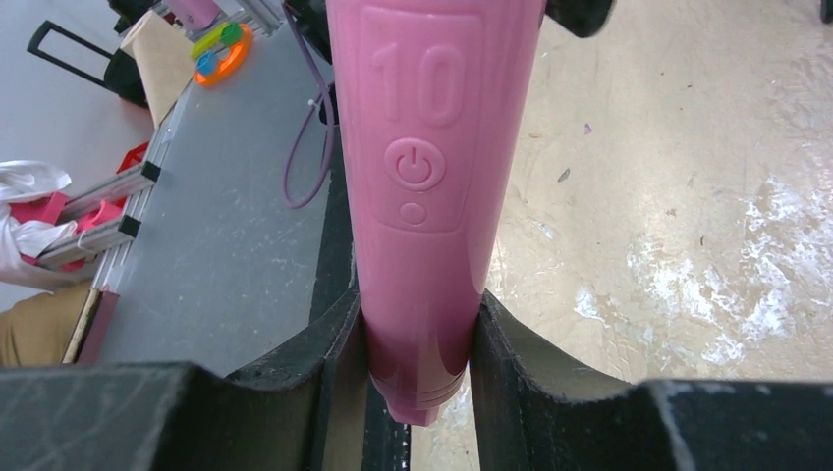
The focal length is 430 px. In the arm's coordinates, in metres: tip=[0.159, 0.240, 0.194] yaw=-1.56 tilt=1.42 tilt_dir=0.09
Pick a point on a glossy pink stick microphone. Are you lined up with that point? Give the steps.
Glossy pink stick microphone: pixel (432, 56)
Spot straight below the gripper: (549, 412)
Gap right in the image ≈ 0.050 m (measured parallel to the ground, though from here the point appears left of the landing spot)
Gap up in the image ≈ -0.002 m
Image right, in the arm's axes = (cos(yaw), sin(yaw)) = (cos(-1.56), sin(-1.56)) = (0.011, -1.000)
Image up, in the arm's axes = (-sin(yaw), cos(yaw)) = (1.000, 0.011)
Move = gap right × image right + gap up × image up = 0.050 × (0.011, -1.000) + (-0.002) × (1.000, 0.011) = (-0.001, -0.050) m
Target = tip + move = (0.159, 0.240) + (-0.001, -0.050) = (0.158, 0.190) m
Distance to move = √((-0.001)² + (-0.050)²) = 0.050 m
Lined up (within 0.02 m)? 0.050 ≥ 0.02, so no
